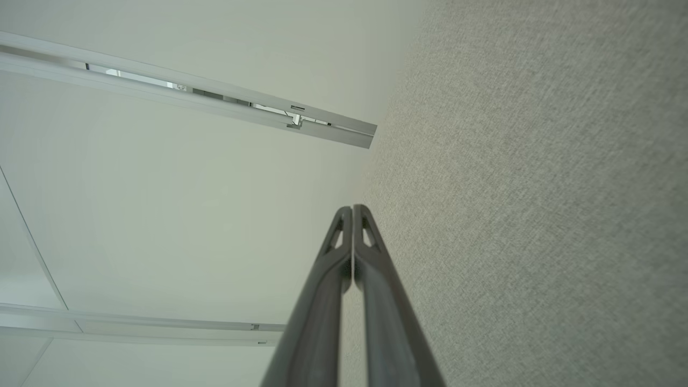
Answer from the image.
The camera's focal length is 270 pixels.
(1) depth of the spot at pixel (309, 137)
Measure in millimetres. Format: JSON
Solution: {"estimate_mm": 748}
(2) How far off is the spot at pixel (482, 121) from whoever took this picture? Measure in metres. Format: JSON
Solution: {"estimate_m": 0.190}
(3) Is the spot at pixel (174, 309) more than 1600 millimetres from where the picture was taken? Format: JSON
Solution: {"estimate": false}
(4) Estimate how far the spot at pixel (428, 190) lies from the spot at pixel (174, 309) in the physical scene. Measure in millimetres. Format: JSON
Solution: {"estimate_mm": 1260}
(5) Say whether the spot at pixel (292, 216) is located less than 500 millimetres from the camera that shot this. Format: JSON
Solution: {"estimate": false}
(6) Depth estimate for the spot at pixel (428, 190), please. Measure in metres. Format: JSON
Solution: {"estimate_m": 0.239}
